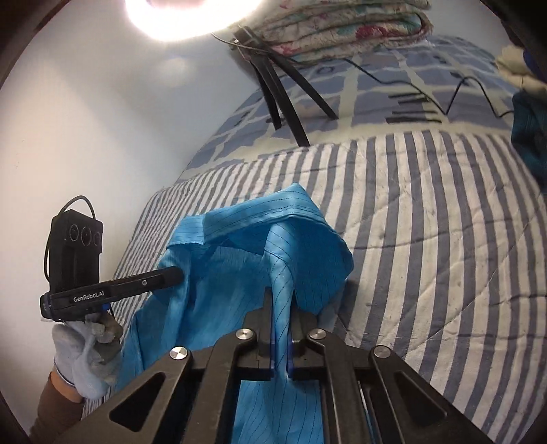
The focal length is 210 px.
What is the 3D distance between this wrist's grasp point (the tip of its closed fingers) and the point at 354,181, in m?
0.123

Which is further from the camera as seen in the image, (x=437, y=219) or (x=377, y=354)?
(x=437, y=219)

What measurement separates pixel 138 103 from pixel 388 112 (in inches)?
19.97

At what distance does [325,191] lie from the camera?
0.191 metres

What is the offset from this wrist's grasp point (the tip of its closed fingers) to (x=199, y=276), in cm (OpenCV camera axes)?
(-6.3, -0.3, 3.6)

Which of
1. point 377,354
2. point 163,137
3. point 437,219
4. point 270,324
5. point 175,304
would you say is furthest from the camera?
point 163,137

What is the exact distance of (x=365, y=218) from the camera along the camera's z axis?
0.509ft

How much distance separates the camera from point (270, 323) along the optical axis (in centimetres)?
8.5

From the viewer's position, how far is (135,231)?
39.5 centimetres

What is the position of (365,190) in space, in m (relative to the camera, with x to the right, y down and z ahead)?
(0.079, -0.039, 0.169)

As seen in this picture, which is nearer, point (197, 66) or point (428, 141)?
point (428, 141)

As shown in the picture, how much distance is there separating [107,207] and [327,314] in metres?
0.458

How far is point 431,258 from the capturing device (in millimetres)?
112

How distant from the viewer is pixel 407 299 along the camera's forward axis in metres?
0.108

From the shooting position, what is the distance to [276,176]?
0.241 meters

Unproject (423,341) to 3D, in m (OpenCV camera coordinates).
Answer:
(0.086, 0.062, 0.088)

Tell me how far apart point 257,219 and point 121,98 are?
48.8 cm

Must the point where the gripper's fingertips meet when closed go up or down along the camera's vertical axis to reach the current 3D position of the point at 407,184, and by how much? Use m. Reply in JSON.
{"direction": "up", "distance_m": 0.080}

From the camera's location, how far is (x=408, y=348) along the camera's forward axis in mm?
91

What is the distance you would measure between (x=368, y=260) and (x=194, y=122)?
54.2 cm

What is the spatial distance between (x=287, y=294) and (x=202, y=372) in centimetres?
5.3

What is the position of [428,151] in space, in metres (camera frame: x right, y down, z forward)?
(0.146, -0.080, 0.150)

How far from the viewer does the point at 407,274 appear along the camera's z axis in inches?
4.58

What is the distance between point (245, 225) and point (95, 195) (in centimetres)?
41.3

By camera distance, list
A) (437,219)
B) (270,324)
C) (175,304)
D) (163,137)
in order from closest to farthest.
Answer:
(270,324)
(437,219)
(175,304)
(163,137)

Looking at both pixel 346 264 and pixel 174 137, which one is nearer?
pixel 346 264

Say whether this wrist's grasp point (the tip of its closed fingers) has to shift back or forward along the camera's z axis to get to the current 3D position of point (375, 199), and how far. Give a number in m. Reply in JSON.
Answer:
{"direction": "forward", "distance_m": 0.030}
